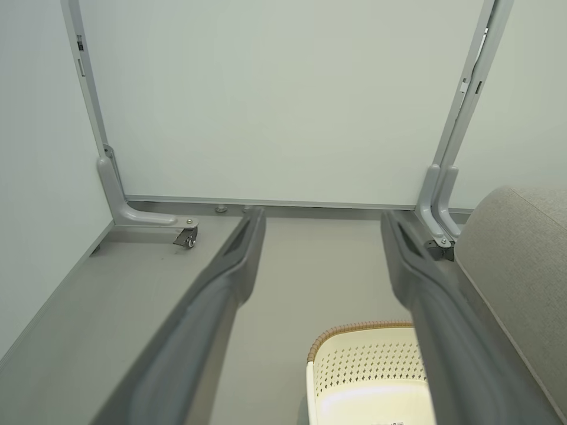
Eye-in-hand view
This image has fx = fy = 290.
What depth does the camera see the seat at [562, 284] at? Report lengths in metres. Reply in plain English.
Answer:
0.399m or so.
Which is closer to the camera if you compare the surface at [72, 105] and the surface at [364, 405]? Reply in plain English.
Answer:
Should be the surface at [364, 405].
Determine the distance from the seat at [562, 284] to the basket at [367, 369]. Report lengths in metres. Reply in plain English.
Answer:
Roughly 0.351m.
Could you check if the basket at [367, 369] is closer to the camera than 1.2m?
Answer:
yes
